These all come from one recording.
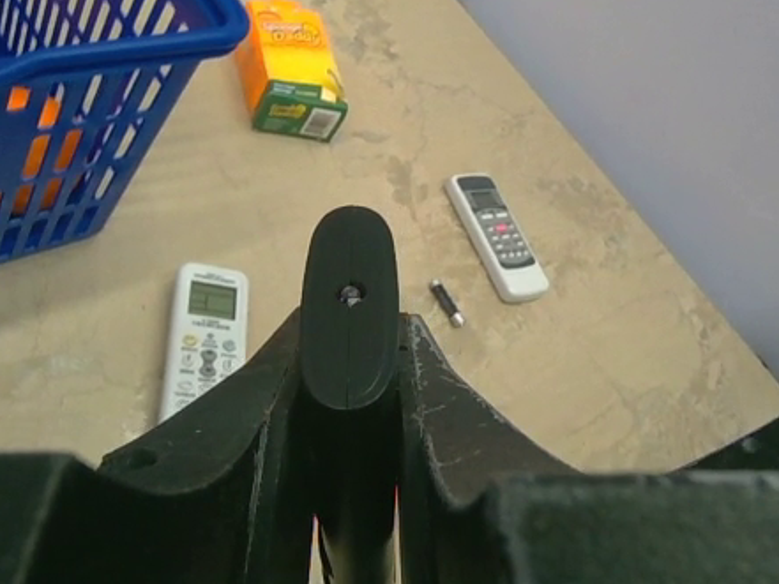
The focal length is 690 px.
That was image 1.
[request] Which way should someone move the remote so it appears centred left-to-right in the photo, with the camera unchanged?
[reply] left
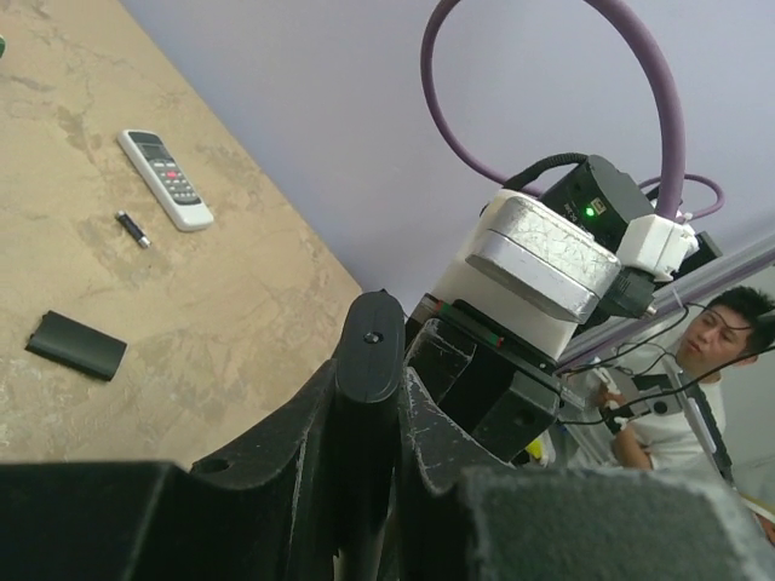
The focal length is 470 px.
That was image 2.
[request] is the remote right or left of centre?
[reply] left
